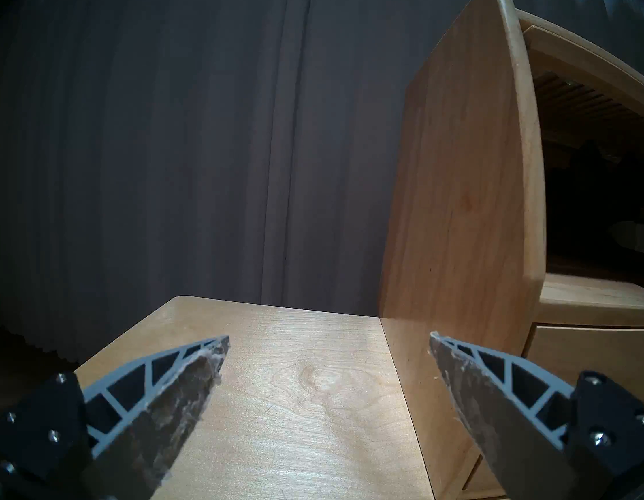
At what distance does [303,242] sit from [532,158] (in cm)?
88.5

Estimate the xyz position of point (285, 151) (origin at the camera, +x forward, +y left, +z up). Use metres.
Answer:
(0.943, 0.124, 0.331)

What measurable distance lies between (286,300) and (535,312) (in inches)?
37.77

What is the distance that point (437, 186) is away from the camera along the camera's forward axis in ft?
0.89

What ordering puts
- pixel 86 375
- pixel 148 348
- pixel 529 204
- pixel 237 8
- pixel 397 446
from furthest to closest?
pixel 237 8 > pixel 148 348 > pixel 86 375 > pixel 397 446 > pixel 529 204

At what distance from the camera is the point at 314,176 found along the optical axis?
3.154ft

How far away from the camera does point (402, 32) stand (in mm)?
868

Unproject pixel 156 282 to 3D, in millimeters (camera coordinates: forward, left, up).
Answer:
(1047, 638, -120)

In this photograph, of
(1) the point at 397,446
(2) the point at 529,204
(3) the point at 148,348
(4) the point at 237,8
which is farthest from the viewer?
(4) the point at 237,8

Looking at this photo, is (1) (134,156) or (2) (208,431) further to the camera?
(1) (134,156)

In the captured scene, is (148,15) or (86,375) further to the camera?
(148,15)

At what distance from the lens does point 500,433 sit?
61 millimetres

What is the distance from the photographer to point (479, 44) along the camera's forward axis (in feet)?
0.61

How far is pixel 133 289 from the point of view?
3.477 feet

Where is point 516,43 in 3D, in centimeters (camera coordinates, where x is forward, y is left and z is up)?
(14.5, -12.1, 13.2)

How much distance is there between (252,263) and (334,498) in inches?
35.05

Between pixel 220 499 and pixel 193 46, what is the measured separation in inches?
47.29

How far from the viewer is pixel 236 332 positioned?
40.7 centimetres

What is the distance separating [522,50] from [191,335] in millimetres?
466

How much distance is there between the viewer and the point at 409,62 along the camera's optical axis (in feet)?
2.91

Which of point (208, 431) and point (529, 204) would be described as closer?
point (529, 204)

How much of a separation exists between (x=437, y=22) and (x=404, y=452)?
120.4 cm

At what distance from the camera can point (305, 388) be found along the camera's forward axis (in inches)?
11.90
